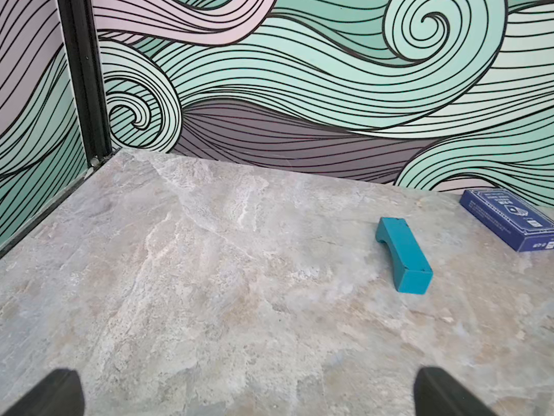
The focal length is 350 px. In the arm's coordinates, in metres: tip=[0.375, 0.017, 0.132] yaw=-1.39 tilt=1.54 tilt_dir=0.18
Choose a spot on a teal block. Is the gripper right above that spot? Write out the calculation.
Teal block: pixel (412, 269)
Where the gripper would land: below the picture
Error right in the picture ≈ 0.145 m
Error up in the picture ≈ 0.169 m
Picture right, in the arm's axes = (cos(yaw), sin(yaw)) = (cos(-1.39), sin(-1.39)) = (0.180, -0.984)
Picture up, in the arm's axes = (-sin(yaw), cos(yaw)) = (0.984, 0.180)
Move = error right × picture right + error up × picture up = 0.145 × (0.180, -0.984) + 0.169 × (0.984, 0.180) = (0.192, -0.112) m
New position = tip + move = (0.375, 0.017) + (0.192, -0.112) = (0.567, -0.095) m
Distance to move = √(0.192² + (-0.112)²) = 0.222 m
Lined up (within 0.02 m)? 0.222 ≥ 0.02, so no
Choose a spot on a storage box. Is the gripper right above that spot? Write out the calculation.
Storage box: pixel (528, 230)
Where the gripper would land: below the picture
Error right in the picture ≈ 0.297 m
Error up in the picture ≈ 0.236 m
Picture right, in the arm's axes = (cos(yaw), sin(yaw)) = (cos(-1.39), sin(-1.39)) = (0.180, -0.984)
Picture up, in the arm's axes = (-sin(yaw), cos(yaw)) = (0.984, 0.180)
Move = error right × picture right + error up × picture up = 0.297 × (0.180, -0.984) + 0.236 × (0.984, 0.180) = (0.286, -0.250) m
New position = tip + move = (0.375, 0.017) + (0.286, -0.250) = (0.661, -0.233) m
Distance to move = √(0.286² + (-0.250)²) = 0.380 m
Lined up (within 0.02 m)? 0.380 ≥ 0.02, so no
